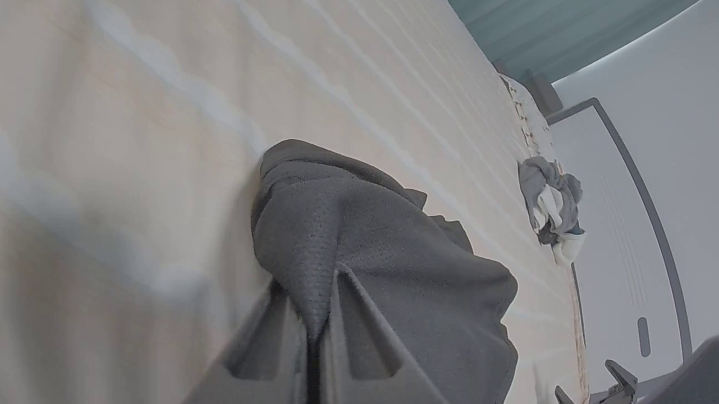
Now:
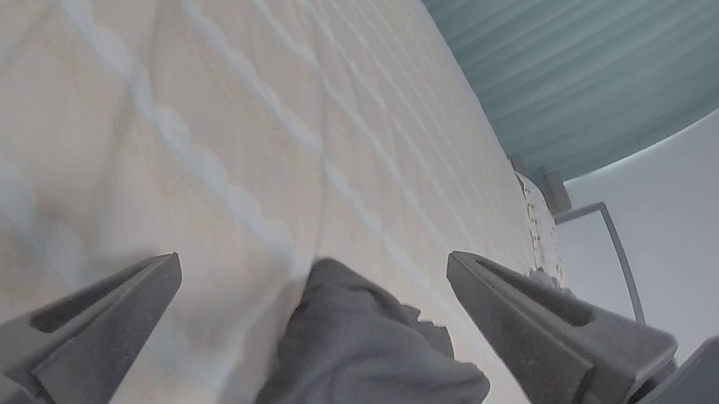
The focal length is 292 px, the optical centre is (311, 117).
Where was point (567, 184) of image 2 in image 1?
[555, 85]
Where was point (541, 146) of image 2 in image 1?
[523, 47]
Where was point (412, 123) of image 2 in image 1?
out of view
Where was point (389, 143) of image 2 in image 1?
out of view
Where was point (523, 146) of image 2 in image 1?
[505, 49]
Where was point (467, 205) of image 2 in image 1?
[420, 57]
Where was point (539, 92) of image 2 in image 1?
out of view
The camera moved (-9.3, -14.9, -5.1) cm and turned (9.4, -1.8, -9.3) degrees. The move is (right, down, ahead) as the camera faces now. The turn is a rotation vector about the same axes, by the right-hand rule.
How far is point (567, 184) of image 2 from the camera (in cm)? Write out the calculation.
In image 1: (555, 85)
Lens distortion: too large to triangulate
Estimated depth ≈ 156.6 cm
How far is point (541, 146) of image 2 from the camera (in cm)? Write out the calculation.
In image 1: (523, 47)
Lens distortion: too large to triangulate
Estimated depth ≈ 157.9 cm
